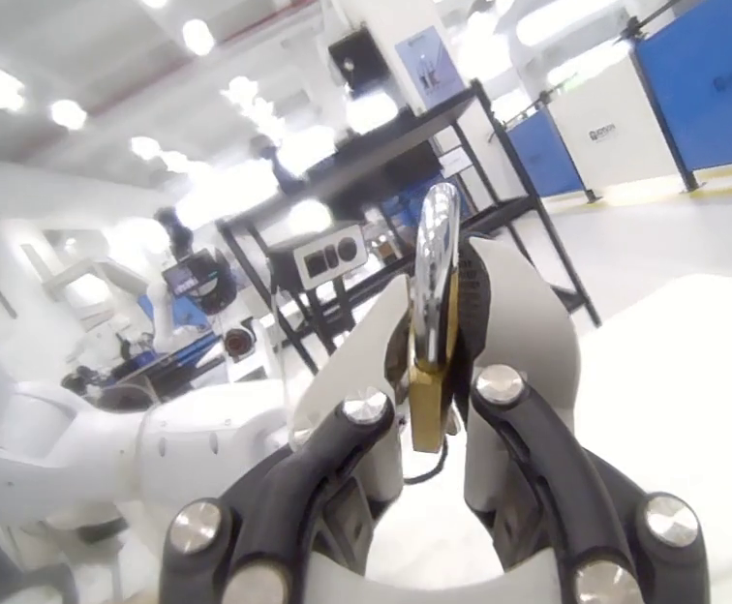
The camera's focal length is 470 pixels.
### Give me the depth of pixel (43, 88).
Estimated at 498cm.

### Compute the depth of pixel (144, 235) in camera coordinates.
Maybe 671cm.

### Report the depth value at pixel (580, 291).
124cm, roughly.

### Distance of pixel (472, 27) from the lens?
Somewhere near 590cm.

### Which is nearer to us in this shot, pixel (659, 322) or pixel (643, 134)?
Should be pixel (659, 322).

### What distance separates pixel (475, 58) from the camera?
Its depth is about 595cm.

